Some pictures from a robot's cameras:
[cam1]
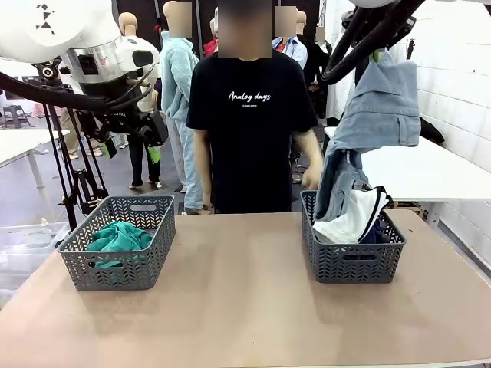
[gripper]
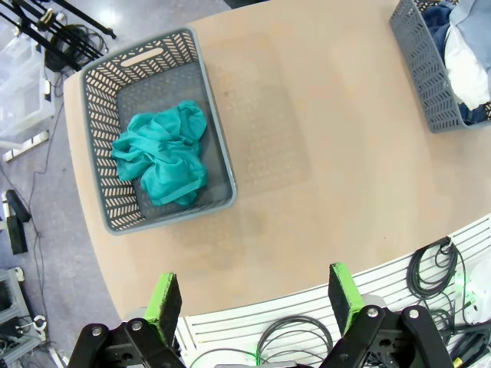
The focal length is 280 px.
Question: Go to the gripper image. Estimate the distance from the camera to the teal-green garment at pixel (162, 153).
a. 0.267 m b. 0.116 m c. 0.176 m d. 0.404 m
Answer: d

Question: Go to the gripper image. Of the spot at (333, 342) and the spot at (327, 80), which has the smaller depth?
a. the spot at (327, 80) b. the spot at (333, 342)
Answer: a

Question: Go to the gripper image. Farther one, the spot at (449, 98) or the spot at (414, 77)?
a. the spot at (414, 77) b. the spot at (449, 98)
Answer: a

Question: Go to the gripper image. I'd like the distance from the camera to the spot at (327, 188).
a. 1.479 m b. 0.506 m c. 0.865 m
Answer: b

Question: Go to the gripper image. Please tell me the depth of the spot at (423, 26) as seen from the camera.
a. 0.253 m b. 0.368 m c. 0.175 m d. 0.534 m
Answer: b

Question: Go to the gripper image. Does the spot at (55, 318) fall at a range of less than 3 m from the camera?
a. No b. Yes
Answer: b

